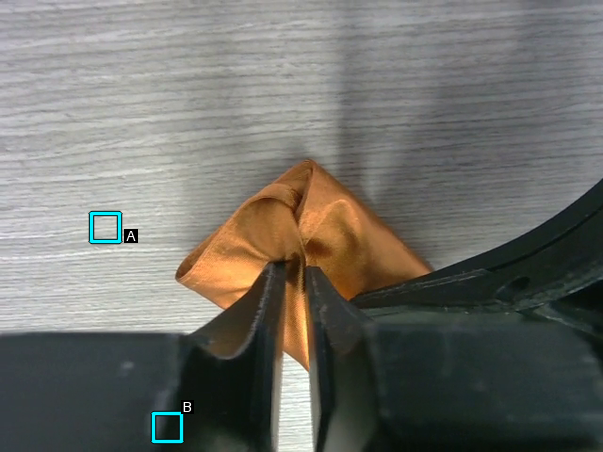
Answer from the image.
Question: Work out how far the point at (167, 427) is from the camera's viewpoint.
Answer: 32 millimeters

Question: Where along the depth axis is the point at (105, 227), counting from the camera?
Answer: 165 millimeters

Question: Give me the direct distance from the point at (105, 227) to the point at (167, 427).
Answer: 154 millimeters

